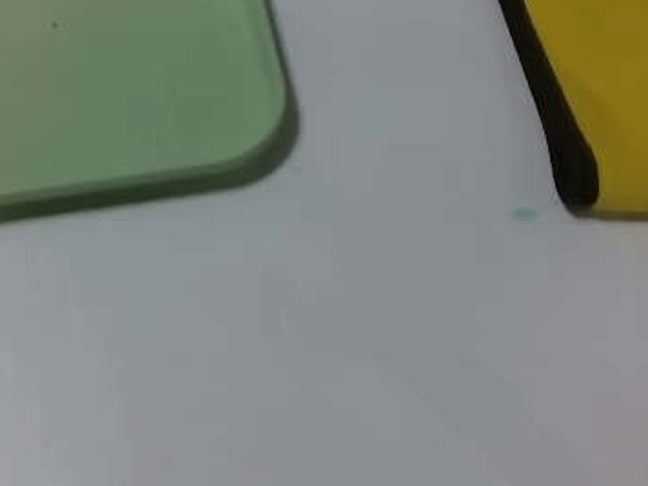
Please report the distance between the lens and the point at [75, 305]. about 382 mm
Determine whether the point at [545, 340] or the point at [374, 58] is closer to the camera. the point at [545, 340]
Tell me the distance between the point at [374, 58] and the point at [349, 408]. about 150 mm
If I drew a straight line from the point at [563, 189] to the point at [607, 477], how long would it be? about 107 mm
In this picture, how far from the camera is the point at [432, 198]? about 414 mm
